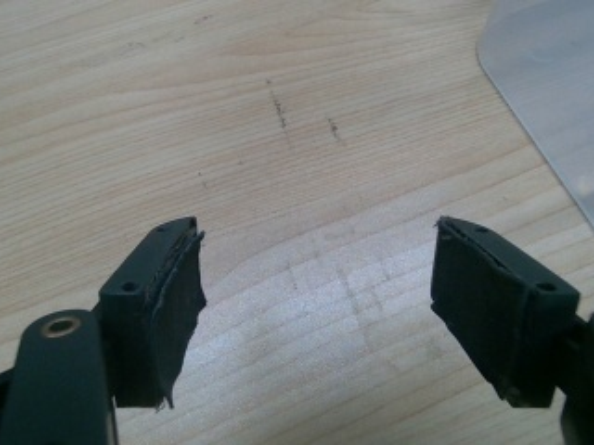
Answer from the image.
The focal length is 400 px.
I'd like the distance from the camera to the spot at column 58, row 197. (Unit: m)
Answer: Around 0.180 meters.
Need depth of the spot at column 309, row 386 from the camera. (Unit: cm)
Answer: Around 14.7 centimeters.
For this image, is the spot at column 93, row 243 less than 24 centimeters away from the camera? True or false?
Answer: True.
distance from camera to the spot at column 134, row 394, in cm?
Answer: Around 7.3 centimeters.
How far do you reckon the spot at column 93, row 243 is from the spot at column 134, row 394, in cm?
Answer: Around 11.7 centimeters.
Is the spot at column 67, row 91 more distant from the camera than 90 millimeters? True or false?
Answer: True.
